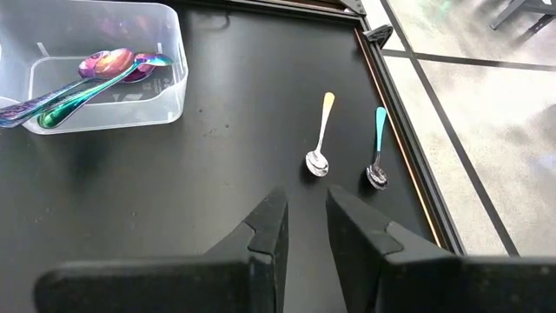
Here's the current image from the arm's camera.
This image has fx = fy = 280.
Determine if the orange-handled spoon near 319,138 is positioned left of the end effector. no
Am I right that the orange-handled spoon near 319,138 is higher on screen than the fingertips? yes
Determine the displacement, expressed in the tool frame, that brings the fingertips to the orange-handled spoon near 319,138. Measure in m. right: 0.05 metres, down: 0.07 metres and forward: 0.32 metres
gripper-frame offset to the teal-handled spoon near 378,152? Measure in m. right: 0.15 metres, down: 0.10 metres and forward: 0.33 metres
